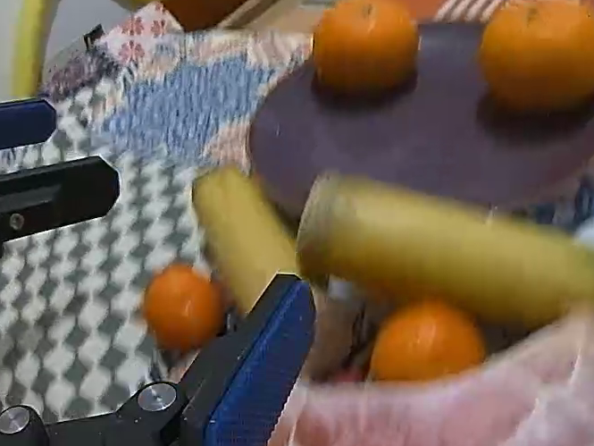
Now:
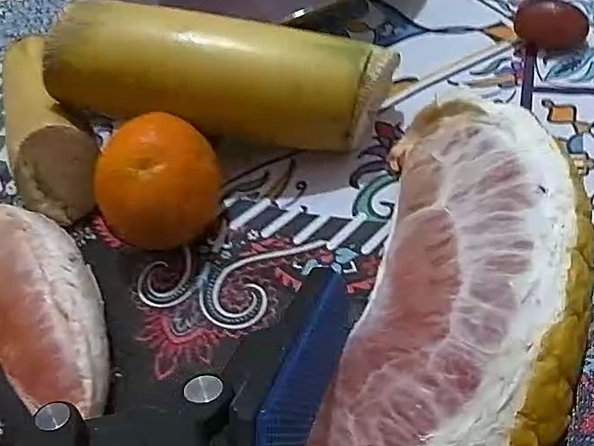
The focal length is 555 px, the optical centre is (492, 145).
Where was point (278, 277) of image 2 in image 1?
hidden
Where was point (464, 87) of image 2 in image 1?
out of view
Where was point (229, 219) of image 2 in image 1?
hidden
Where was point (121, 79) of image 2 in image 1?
[391, 273]
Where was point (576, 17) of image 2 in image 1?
out of view
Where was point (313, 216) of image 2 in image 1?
hidden
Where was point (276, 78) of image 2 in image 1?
[538, 283]
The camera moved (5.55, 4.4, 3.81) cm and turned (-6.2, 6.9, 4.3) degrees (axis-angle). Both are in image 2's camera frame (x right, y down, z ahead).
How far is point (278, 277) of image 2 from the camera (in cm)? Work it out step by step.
In image 1: hidden, so can't triangulate
Depth by eye ~ 13.5 cm
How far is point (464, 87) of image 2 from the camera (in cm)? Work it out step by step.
In image 1: out of view, so can't triangulate
Depth by eye ~ 19.1 cm
